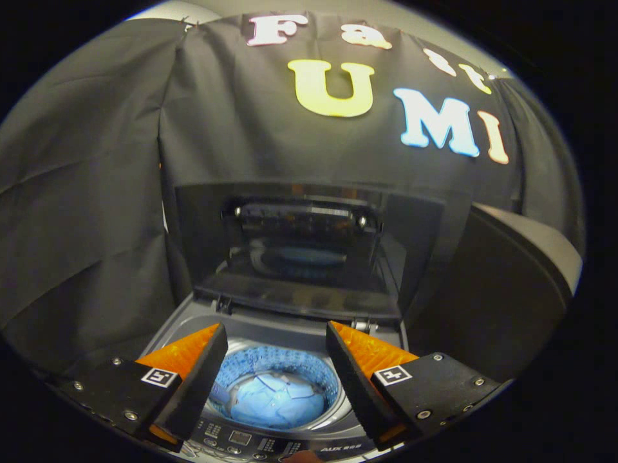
Which is nearer to the camera, would you say: point (102,257) or point (261,191)? Answer in a sentence.

Between point (102,257) and point (261,191), the one closer to the camera is point (261,191).

Is point (111,321) nearer to the camera than point (232,298), or the other way round? Answer in a sentence.

In the depth comparison of point (232,298) and point (111,321), the closer one is point (232,298).

how about point (325,244), is it farther than 19 cm from the camera
Write 1 for yes and 0 for no.

1

